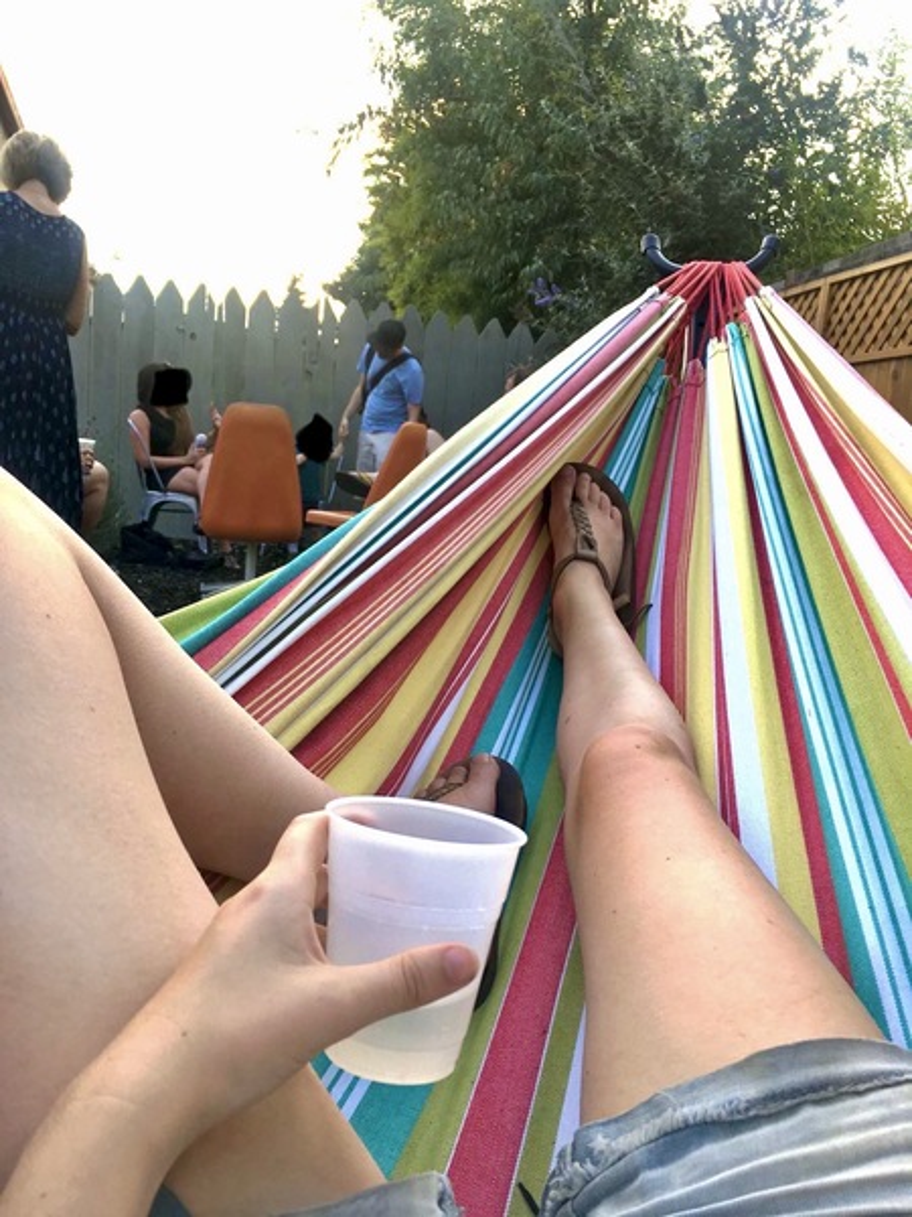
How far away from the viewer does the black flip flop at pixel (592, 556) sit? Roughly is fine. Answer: 2.0 m
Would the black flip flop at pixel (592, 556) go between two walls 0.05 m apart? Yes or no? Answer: no
